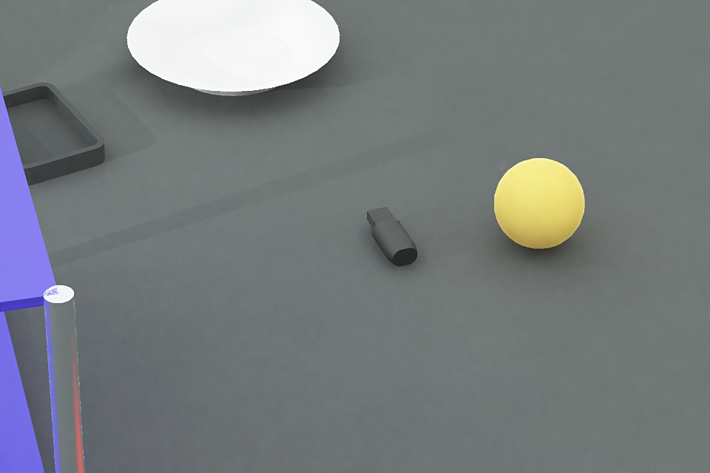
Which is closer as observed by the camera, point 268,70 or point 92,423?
point 92,423

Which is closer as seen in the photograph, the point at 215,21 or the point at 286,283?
the point at 286,283

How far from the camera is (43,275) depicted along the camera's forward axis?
4.064ft

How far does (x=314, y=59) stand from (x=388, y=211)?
7.19 inches

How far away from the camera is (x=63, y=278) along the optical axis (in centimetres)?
158.3

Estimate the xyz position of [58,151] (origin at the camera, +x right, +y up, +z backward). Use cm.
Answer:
(-18.8, 5.4, -169.2)

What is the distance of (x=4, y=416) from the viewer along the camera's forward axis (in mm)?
1465

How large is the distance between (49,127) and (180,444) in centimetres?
33.4

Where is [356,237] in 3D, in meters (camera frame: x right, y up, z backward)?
(0.001, -0.001, -1.621)

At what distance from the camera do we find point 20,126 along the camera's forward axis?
171.6 cm

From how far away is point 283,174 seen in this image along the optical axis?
66.04 inches

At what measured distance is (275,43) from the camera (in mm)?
1804

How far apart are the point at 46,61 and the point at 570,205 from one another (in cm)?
40.4

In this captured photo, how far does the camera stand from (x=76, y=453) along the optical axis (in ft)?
4.176

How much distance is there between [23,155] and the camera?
5.535ft

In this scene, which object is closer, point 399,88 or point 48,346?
point 48,346

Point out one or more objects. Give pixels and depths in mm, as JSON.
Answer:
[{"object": "ball", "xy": [539, 203], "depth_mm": 1577}, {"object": "tray", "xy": [51, 133], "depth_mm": 1709}]

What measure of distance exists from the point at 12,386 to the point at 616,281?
364 millimetres
